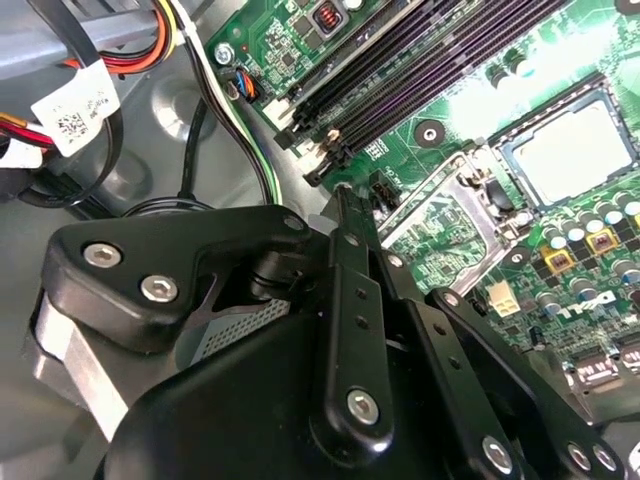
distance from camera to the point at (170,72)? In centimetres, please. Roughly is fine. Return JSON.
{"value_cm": 17}
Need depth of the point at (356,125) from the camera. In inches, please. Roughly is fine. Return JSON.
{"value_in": 6}
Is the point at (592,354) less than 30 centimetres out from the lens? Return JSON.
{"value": true}
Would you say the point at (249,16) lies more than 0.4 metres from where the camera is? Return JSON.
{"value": false}
